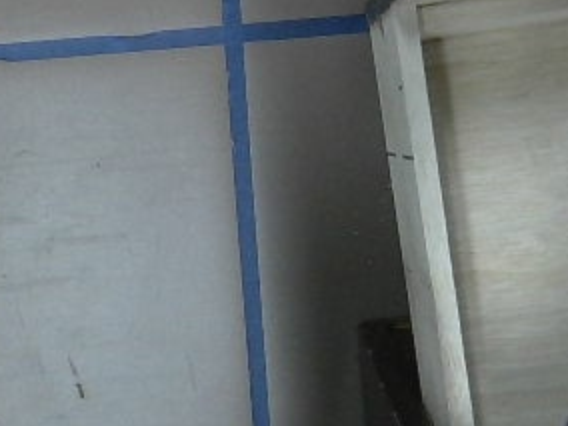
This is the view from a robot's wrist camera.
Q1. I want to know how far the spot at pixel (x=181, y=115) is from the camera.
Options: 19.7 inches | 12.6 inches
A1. 19.7 inches

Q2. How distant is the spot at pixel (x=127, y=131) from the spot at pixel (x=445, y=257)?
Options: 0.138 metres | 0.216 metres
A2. 0.216 metres

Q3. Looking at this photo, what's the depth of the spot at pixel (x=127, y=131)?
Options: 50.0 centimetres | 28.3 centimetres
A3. 50.0 centimetres

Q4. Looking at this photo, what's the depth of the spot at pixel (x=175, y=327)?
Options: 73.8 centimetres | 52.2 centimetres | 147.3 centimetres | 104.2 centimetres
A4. 52.2 centimetres

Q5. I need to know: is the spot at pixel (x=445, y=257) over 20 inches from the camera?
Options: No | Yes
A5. No

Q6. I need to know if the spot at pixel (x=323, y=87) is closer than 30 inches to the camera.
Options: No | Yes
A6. Yes

